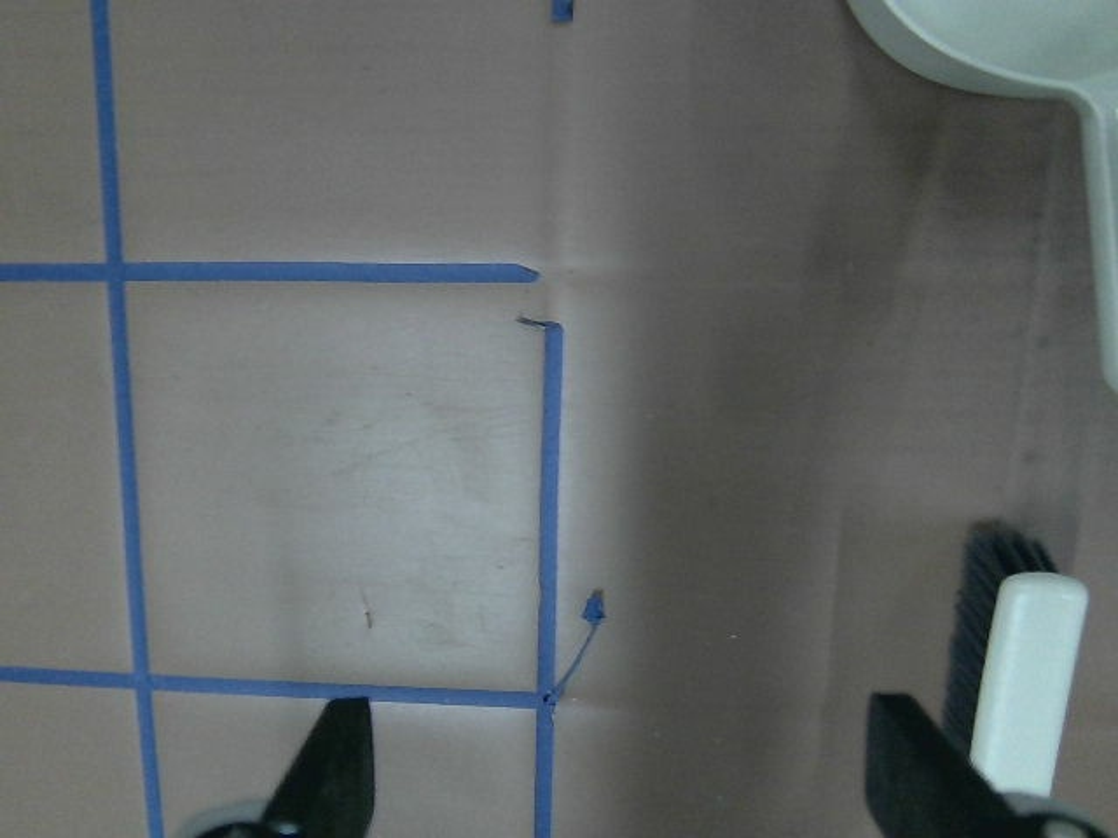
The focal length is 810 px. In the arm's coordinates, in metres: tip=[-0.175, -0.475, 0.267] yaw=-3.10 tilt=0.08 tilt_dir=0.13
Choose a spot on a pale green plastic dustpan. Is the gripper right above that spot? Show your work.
Pale green plastic dustpan: at (1003, 48)
Going straight down, the gripper lands at: (632, 467)
Gap right in the picture ~ 0.178 m
Gap up in the picture ~ 0.202 m
Picture right, in the arm's axes = (cos(yaw), sin(yaw)) = (cos(-3.10), sin(-3.10)) = (-0.999, -0.042)
Picture up, in the arm's axes = (-sin(yaw), cos(yaw)) = (0.042, -0.999)
Move = gap right * picture right + gap up * picture up = 0.178 * (-0.999, -0.042) + 0.202 * (0.042, -0.999) = (-0.169, -0.209) m
New position = tip + move = (-0.175, -0.475) + (-0.169, -0.209) = (-0.344, -0.684) m
Length of the move = sqrt((-0.169)**2 + (-0.209)**2) = 0.269 m
Lined up (within 0.02 m)? 0.269 >= 0.02, so no
